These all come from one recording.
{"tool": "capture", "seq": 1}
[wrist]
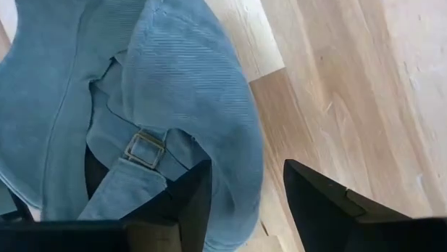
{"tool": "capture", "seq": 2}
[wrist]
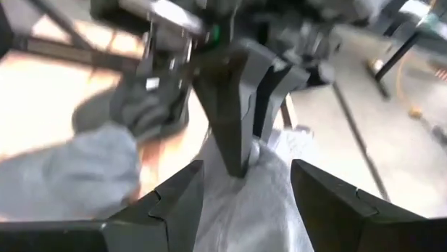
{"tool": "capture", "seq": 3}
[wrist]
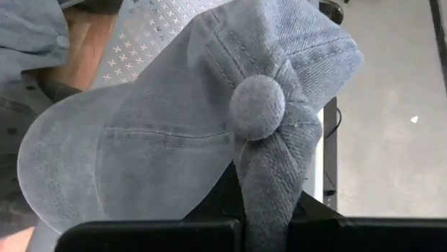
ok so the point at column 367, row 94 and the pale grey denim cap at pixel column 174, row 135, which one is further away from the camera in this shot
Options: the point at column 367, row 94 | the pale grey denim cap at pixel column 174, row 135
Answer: the point at column 367, row 94
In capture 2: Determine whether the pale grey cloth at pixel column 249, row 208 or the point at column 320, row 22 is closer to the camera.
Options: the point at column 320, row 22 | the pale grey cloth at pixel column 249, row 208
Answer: the pale grey cloth at pixel column 249, row 208
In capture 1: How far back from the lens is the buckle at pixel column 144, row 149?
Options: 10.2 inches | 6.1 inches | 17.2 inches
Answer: 6.1 inches
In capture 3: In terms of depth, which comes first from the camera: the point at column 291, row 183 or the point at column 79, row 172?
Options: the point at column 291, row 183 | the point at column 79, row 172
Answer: the point at column 291, row 183
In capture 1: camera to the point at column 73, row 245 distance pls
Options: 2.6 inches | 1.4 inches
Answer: 1.4 inches
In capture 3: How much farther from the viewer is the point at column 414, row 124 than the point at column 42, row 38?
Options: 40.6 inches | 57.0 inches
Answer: 40.6 inches
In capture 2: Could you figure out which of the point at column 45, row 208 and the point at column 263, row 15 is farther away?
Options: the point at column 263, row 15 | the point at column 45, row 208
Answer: the point at column 45, row 208
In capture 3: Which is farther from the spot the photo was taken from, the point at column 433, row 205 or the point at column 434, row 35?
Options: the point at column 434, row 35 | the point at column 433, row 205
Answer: the point at column 434, row 35
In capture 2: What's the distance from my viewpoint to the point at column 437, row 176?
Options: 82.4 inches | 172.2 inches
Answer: 82.4 inches
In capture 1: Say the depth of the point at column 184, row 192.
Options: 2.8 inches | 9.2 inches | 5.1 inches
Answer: 2.8 inches
